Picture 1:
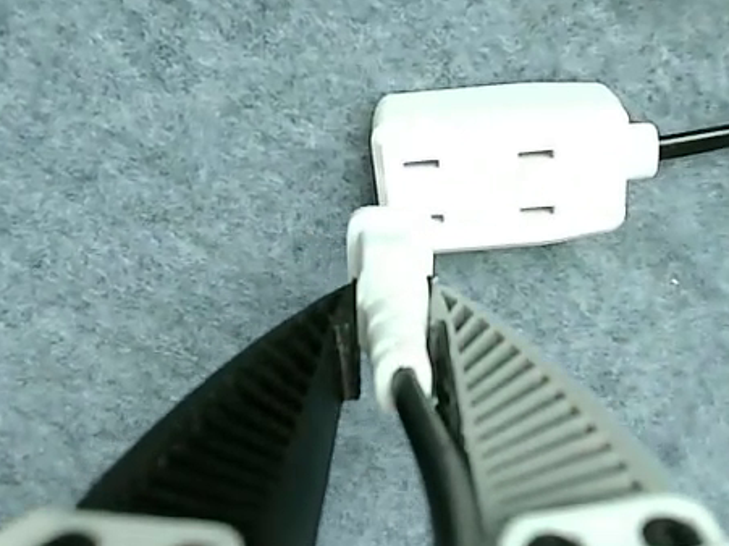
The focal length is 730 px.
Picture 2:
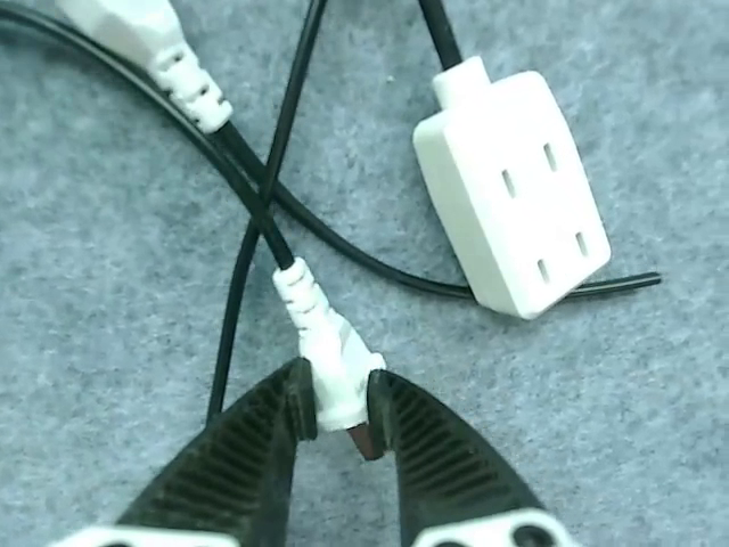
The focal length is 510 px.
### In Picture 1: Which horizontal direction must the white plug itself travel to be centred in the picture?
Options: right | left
left

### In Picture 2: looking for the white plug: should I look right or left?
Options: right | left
right

